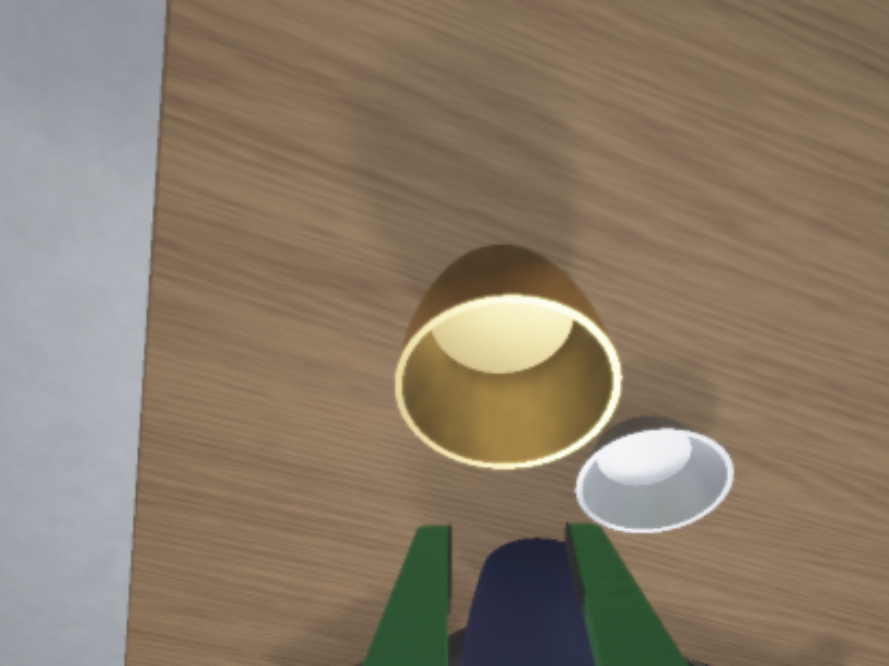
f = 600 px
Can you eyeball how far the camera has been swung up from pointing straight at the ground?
36 deg.

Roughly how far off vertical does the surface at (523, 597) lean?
9 deg.

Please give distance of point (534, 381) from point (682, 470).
9 centimeters.

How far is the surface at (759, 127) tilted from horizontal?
0 deg.

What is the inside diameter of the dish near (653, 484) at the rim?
5 centimeters.

